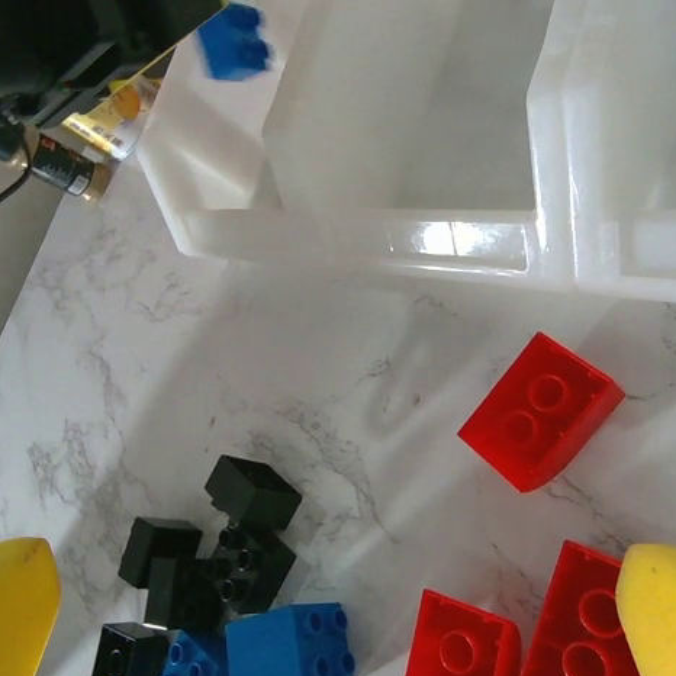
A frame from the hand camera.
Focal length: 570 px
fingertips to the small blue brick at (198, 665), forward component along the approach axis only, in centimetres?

10.1 cm

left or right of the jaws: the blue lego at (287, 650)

left

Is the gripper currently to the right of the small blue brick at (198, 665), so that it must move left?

yes

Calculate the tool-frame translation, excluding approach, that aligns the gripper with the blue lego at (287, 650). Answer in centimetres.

1.9 cm left, 12.2 cm down

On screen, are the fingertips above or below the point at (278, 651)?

above

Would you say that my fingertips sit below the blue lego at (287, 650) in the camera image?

no

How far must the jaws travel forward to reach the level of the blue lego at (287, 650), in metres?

0.079 m

